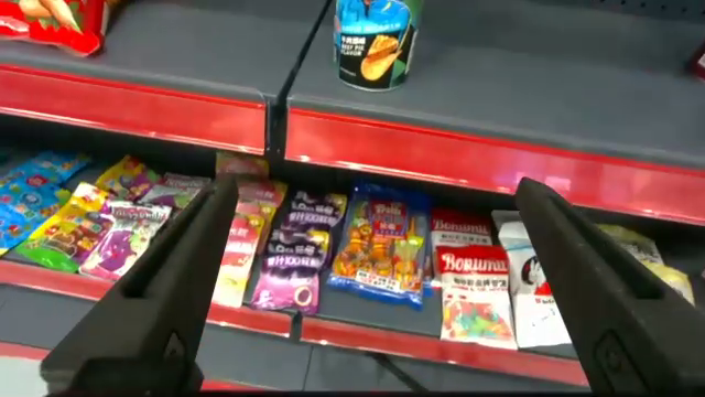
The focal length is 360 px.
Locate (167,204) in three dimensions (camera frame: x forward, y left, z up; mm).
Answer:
(676, 340, 2)

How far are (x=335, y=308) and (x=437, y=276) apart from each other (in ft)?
0.602

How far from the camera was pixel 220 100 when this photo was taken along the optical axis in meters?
0.278

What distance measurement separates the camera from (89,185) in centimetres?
69.9

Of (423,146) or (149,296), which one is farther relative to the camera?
(423,146)

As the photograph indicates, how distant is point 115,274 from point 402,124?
59.6 cm

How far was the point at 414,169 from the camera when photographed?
278 millimetres

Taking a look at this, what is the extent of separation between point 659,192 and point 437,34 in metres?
0.243

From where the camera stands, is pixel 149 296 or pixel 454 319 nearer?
pixel 149 296

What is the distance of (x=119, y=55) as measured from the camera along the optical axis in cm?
29.8

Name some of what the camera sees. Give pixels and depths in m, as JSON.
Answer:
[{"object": "shelf", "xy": [441, 149], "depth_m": 0.269}]

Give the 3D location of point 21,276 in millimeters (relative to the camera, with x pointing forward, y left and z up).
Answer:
(687, 623, -133)

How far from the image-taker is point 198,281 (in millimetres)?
94

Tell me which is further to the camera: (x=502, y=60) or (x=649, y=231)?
(x=649, y=231)

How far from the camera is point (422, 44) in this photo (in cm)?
35.6

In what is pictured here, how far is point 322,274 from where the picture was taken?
0.626 meters

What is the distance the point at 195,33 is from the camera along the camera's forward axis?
1.102 ft

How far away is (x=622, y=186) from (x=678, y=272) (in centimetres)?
59.7
